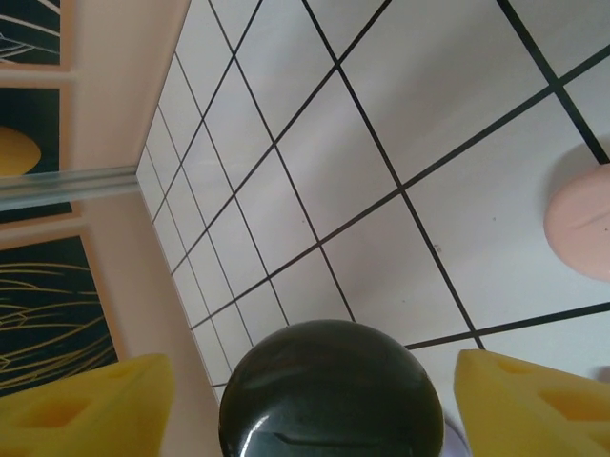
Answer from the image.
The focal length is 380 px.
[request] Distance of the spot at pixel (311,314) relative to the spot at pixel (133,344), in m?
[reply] 0.43 metres
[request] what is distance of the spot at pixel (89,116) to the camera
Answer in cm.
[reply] Around 56 centimetres.
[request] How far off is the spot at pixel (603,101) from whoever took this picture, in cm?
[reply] The spot at pixel (603,101) sits about 16 centimetres away.
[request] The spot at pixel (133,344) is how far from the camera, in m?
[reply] Roughly 0.64 metres from the viewpoint.
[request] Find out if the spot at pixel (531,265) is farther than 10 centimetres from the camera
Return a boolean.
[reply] true
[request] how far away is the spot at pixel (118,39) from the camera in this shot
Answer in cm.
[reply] Estimated at 45 centimetres.
